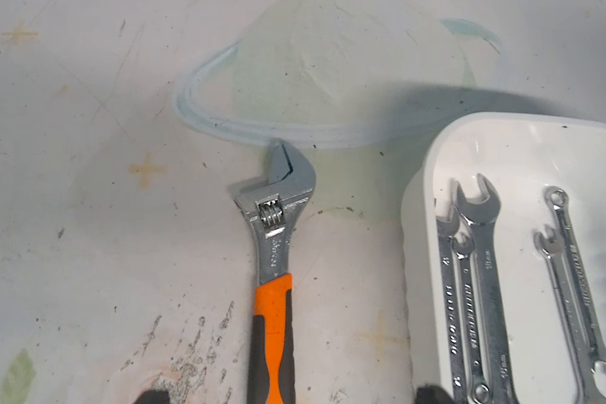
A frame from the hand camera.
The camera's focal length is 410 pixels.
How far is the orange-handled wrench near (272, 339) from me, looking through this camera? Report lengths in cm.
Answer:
24.0
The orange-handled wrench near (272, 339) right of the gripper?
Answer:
No.
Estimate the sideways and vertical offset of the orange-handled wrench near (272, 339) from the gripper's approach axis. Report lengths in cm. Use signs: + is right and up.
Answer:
[-1.1, -10.8]
